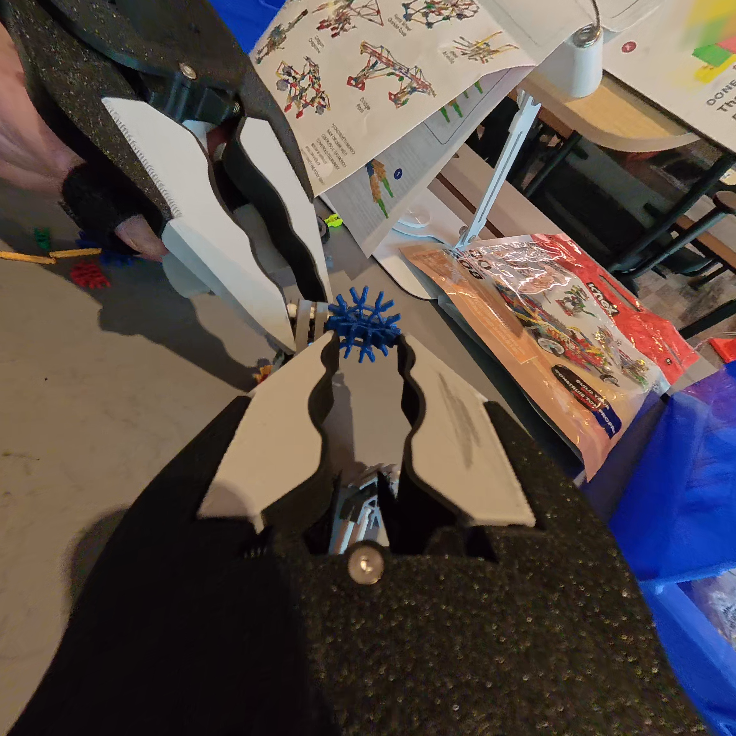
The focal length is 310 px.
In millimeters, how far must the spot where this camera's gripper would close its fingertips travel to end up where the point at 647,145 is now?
187

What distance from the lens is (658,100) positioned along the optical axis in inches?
6.39

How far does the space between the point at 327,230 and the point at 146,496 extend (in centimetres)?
27.0

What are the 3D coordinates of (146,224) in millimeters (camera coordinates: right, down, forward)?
(-87, -56, 121)

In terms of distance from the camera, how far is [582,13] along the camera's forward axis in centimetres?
16.1

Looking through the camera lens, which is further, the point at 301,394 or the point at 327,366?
the point at 327,366

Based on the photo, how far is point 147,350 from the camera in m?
0.180

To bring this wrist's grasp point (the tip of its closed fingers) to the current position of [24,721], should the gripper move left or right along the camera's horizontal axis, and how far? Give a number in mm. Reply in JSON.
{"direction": "left", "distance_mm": 45}

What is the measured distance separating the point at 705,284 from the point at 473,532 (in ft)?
14.793

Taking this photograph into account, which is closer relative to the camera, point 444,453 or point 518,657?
point 518,657

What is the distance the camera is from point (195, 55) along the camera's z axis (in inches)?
4.78

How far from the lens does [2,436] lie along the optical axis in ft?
0.452

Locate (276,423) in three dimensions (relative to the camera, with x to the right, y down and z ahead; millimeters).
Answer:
(-25, 15, 84)

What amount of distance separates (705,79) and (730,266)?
1.469 meters

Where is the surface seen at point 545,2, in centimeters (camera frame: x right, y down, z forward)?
(9.6, -19.6, 16.6)

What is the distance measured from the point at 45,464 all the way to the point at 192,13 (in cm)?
20.0

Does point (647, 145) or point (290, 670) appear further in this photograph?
point (647, 145)

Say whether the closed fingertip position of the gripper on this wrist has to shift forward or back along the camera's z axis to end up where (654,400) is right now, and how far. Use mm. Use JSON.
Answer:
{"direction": "forward", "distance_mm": 169}

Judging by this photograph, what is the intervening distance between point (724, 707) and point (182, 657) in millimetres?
245

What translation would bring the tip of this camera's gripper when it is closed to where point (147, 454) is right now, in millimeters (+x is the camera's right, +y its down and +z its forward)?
(-110, 58, 0)

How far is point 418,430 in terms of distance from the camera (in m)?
0.083

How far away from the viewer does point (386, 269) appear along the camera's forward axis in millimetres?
290

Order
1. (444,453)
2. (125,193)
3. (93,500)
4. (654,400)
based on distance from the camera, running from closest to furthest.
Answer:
(444,453) → (125,193) → (93,500) → (654,400)

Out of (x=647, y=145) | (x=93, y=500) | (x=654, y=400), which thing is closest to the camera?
(x=93, y=500)

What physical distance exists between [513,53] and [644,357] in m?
0.351

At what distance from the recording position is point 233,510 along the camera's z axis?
64mm

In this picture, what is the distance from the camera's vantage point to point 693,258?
1696mm
